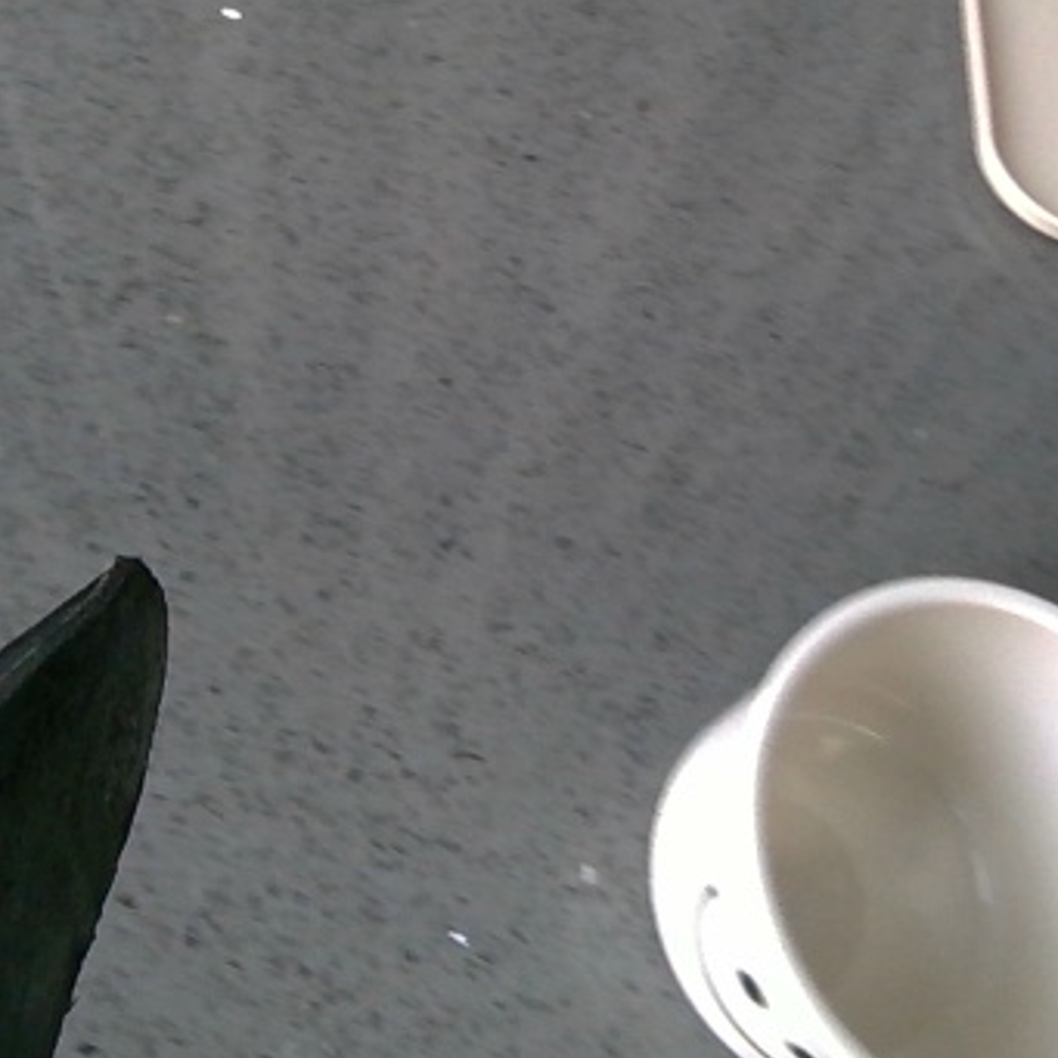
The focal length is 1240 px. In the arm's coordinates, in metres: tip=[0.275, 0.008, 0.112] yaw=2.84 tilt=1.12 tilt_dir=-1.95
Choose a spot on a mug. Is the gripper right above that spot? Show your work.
Mug: at (950, 873)
Going straight down, the gripper lands at: (407, 952)
Gap right in the picture ~ 0.124 m
Gap up in the picture ~ 0.021 m
Picture right, in the arm's axes = (cos(yaw), sin(yaw)) = (cos(2.84), sin(2.84)) = (-0.955, 0.297)
Picture up, in the arm's axes = (-sin(yaw), cos(yaw)) = (-0.297, -0.955)
Move = gap right * picture right + gap up * picture up = 0.124 * (-0.955, 0.297) + 0.021 * (-0.297, -0.955) = (-0.125, 0.017) m
New position = tip + move = (0.275, 0.008) + (-0.125, 0.017) = (0.150, 0.025) m
Distance to move = sqrt((-0.125)**2 + 0.017**2) = 0.126 m
Lined up (within 0.02 m)? 0.126 >= 0.02, so no
